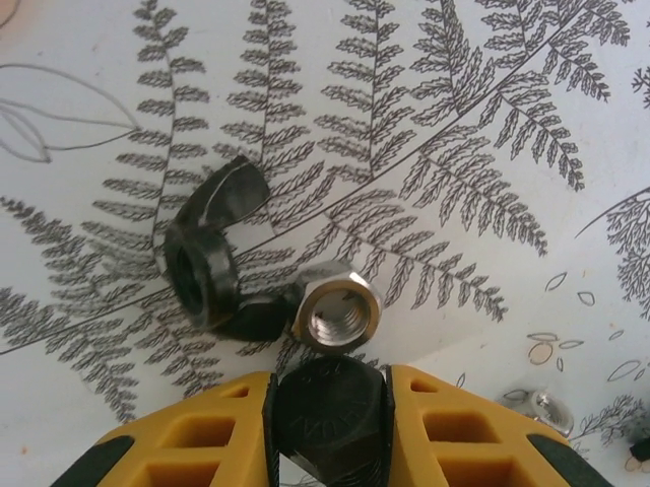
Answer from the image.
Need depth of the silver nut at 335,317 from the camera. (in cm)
9.0
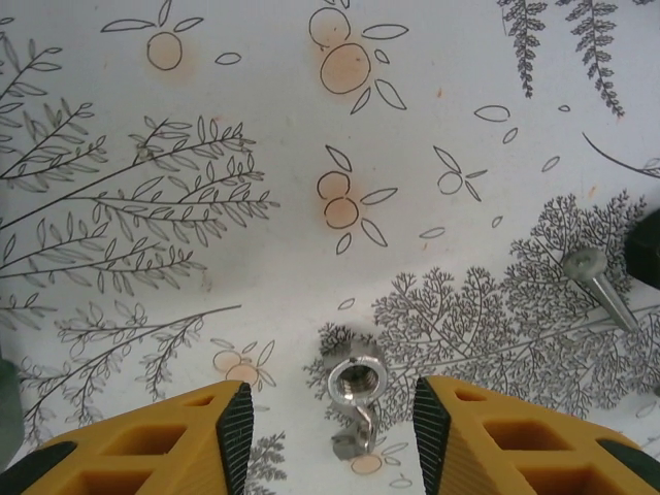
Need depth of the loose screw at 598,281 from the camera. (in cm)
12.1
